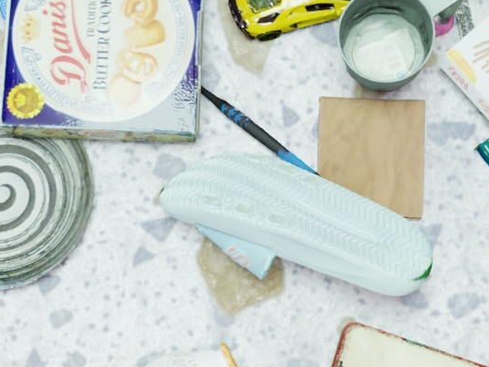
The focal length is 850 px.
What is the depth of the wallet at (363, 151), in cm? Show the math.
Edges: (410, 99), (411, 219)
Physical size ≈ 11.2 cm
Size in pixels = √((411 - 410)² + (219 - 99)²) = 120 px
Distance from the camera = focal length · physical size / size in pixels = 850 · 11.2 / 120 = 79.3 cm
